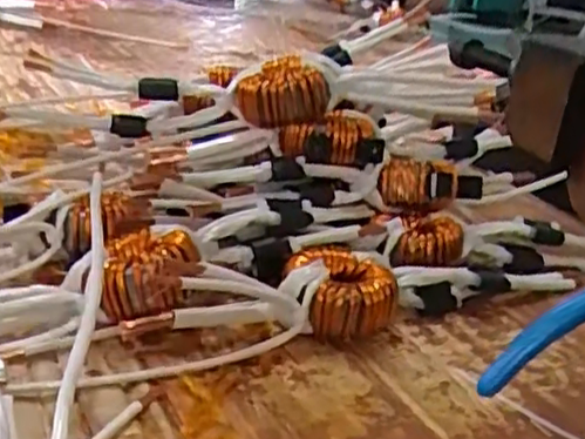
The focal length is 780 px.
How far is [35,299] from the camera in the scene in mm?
491

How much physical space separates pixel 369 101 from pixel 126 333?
0.319m

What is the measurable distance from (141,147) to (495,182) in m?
0.329

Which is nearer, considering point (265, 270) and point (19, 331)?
point (19, 331)

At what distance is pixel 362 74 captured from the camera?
66.2 cm

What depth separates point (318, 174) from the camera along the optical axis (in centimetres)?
63.8

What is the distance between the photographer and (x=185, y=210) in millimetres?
585

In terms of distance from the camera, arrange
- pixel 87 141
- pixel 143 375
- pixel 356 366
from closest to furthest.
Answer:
pixel 143 375 → pixel 356 366 → pixel 87 141

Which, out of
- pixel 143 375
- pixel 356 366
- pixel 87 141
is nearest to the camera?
pixel 143 375

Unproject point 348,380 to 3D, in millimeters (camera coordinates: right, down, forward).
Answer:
(36, 104, 505)

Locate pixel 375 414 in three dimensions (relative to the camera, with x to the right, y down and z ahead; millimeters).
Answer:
(50, 117, 473)

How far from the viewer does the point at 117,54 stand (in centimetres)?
123.4

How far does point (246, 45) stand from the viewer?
1428 millimetres

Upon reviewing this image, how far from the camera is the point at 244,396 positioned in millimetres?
472

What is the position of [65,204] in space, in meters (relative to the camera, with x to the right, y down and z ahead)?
(-0.166, -0.011, 0.570)

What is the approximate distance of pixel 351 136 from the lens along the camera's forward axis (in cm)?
65.2

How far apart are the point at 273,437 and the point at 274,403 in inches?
1.31

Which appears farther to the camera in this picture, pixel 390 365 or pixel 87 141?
pixel 87 141

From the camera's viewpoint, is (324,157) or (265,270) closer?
(265,270)

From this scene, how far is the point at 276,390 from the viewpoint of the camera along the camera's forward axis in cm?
48.3

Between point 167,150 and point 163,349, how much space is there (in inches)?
8.11

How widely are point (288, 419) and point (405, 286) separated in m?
0.173

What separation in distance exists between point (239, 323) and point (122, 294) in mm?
82
